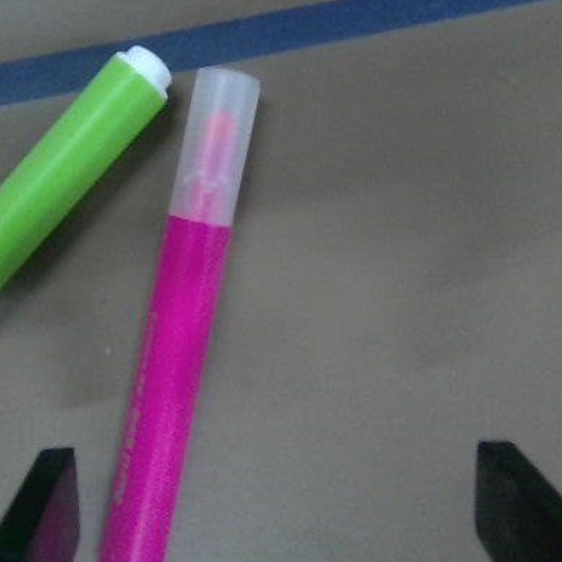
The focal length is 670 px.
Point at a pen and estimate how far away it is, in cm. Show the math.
Pixel: (151, 459)
Edge pixels: (150, 314), (211, 326)
Span in pixels = √((211 - 150)² + (326 - 314)²) = 62 px
Actual span ≈ 1.5 cm
Depth = focal length × actual span / span in pixels = 670 × 1.5 / 62 = 16.2 cm
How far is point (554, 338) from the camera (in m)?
0.177
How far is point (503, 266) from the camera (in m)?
0.175
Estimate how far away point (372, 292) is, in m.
0.172
